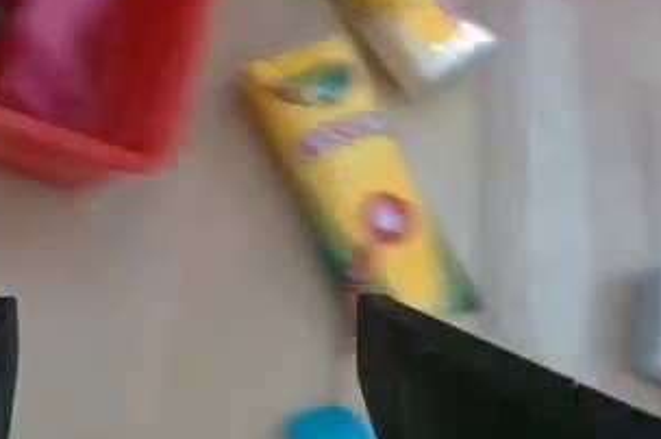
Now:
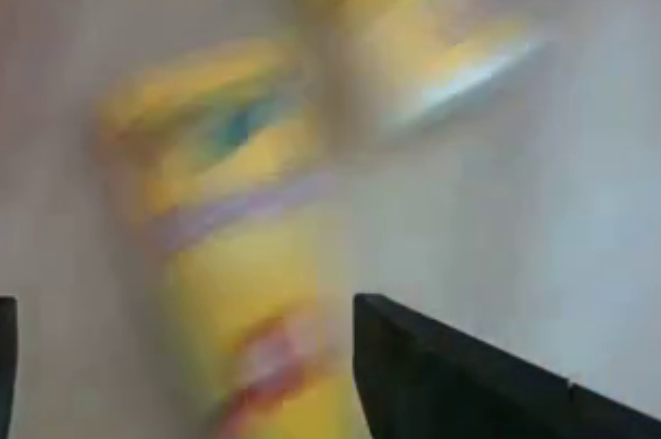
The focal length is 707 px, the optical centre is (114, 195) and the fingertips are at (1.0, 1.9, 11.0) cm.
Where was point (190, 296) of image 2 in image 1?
[324, 183]
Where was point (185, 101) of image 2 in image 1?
[306, 66]
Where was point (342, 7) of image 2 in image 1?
[379, 10]
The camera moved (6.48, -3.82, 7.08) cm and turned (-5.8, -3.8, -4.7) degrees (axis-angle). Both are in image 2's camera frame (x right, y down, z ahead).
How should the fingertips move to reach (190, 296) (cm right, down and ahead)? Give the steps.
In image 1: (324, 183)
Lens distortion: small
Corrected for the turn = (324, 183) rotated by (5.8, 3.8, 4.7) degrees = (381, 130)
Parallax in x = 381 - 190 = 191 px
Pixels from centre = 381 - 114 = 267 px
Depth = (focal length · move right - pixels from centre · move ahead) / parallax = (707 · 6.48 - 267 · 7.08) / 191 = (4581.36 - 1890.36) / 191 = 2691 / 191 = 14.1 cm
Right of the camera = (x - centre x) · depth / focal length = (190 - 114) · 14.1 / 707 = 1.5 cm
Down from the camera = (y - centre y) · depth / focal length = (296 - 195) · 14.1 / 707 = 2.0 cm
From the fingertips = (right, down, depth) - fingertips = (1.5, 2.0, 14.1) - (1.0, 1.9, 11.0) = (0.5, 0.1, 3.1) cm
Between the fingers? no
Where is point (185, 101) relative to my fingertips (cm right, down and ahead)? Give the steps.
In image 1: (306, 66)
Lens distortion: small
Corrected for the turn = (306, 66) rotated by (5.8, 3.8, 4.7) degrees = (376, 6)
Parallax in x = 376 - 185 = 191 px
Pixels from centre = 376 - 114 = 262 px
Depth = (focal length · move right - pixels from centre · move ahead) / parallax = (707 · 6.48 - 262 · 7.08) / 191 = (4581.36 - 1854.96) / 191 = 2726.4 / 191 = 14.3 cm
Right of the camera = (x - centre x) · depth / focal length = (185 - 114) · 14.3 / 707 = 1.4 cm
Down from the camera = (y - centre y) · depth / focal length = (101 - 195) · 14.3 / 707 = -1.9 cm
From the fingertips = (right, down, depth) - fingertips = (1.4, -1.9, 14.3) - (1.0, 1.9, 11.0) = (0.4, -3.8, 3.3) cm
Between the fingers? no
